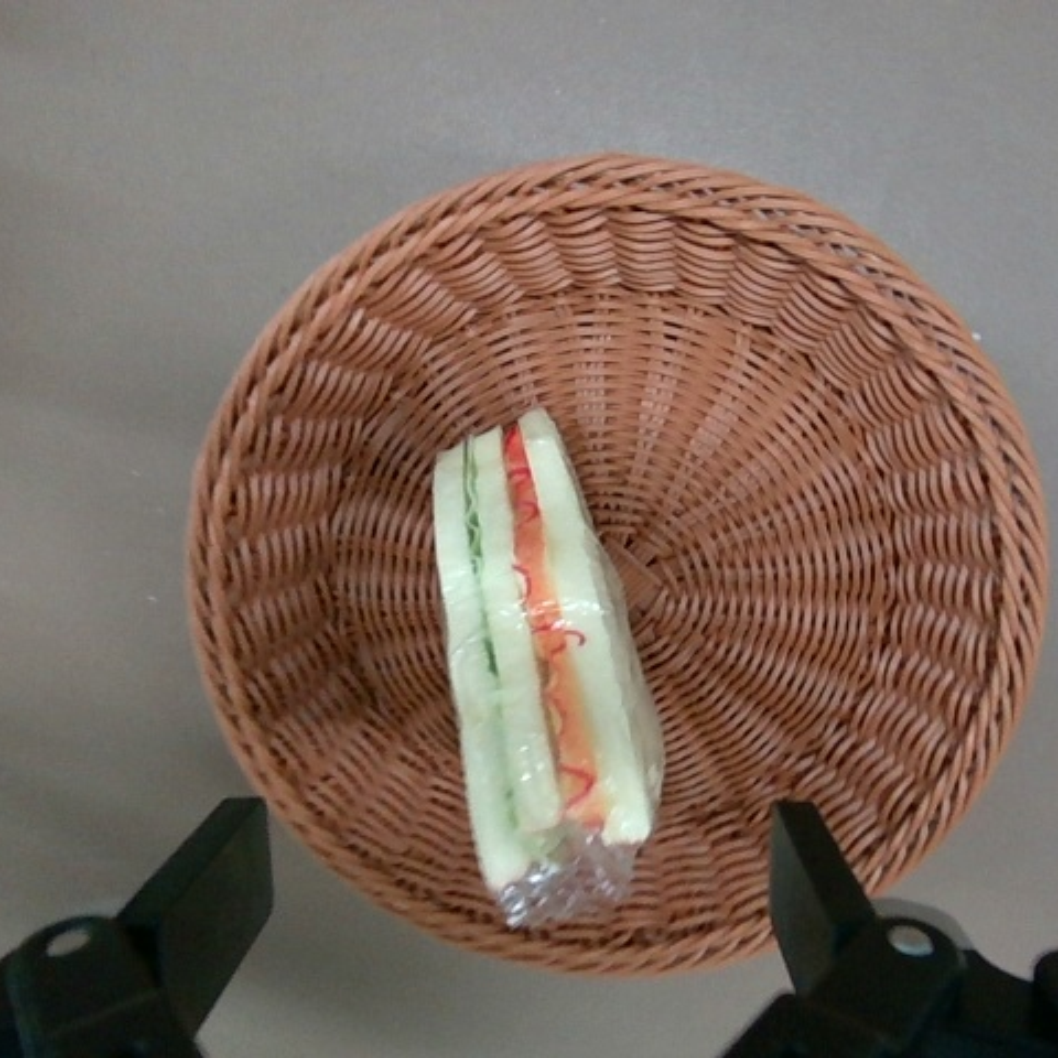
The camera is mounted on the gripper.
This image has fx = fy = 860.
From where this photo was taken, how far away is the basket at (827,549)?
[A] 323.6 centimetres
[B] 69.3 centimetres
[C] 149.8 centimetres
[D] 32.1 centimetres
D
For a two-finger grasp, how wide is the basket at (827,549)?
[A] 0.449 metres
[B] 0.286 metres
B
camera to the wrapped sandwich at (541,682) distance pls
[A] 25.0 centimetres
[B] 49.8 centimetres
A
